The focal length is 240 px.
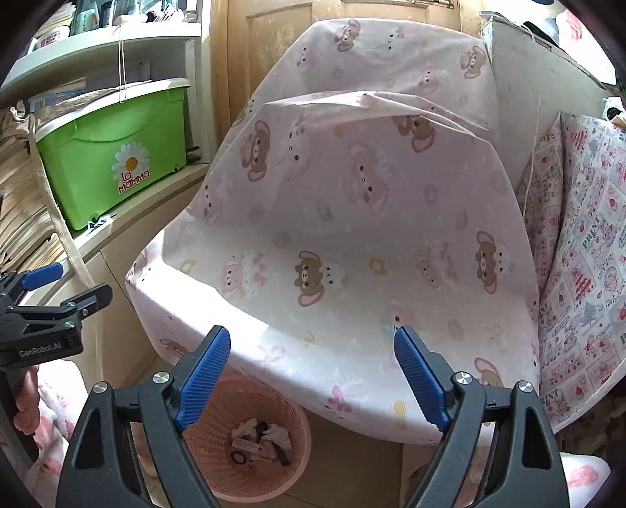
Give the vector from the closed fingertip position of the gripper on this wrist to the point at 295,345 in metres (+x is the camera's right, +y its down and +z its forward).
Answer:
(-0.018, 0.044, 0.097)

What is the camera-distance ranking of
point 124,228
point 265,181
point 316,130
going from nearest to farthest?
1. point 316,130
2. point 265,181
3. point 124,228

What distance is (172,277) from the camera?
29.3cm

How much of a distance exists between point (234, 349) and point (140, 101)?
0.57m

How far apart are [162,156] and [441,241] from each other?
667 millimetres

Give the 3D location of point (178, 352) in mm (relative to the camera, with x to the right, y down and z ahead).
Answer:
(-271, 179, 406)

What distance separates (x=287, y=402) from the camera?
376 millimetres

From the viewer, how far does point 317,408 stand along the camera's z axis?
201 millimetres

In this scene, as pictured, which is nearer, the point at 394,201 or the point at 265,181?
the point at 394,201

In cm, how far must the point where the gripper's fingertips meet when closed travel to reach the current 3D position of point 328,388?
9.8

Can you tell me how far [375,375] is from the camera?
0.659 feet

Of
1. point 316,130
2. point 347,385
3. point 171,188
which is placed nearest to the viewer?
point 347,385

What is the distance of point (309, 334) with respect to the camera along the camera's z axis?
237 mm

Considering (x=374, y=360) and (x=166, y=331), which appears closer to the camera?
(x=374, y=360)

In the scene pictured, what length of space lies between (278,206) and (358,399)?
28.6 centimetres

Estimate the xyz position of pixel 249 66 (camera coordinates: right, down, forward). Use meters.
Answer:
(-0.204, -0.638, 0.561)

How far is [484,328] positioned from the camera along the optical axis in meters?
0.23

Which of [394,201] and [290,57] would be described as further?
[290,57]

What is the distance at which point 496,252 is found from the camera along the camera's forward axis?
0.915ft

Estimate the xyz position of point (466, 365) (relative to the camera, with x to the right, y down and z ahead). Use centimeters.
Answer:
(16.3, 10.8, 19.9)

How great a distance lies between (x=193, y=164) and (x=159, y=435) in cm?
74.6

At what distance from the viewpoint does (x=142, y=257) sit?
0.30m

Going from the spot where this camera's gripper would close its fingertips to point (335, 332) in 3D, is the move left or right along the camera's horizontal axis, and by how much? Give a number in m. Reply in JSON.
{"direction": "right", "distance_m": 0.022}

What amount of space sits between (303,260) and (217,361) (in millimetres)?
241

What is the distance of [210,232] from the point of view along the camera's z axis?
1.178 ft

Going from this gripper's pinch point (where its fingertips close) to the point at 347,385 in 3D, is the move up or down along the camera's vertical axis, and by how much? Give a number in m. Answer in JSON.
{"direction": "down", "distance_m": 0.072}

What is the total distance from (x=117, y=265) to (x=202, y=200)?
1.005ft
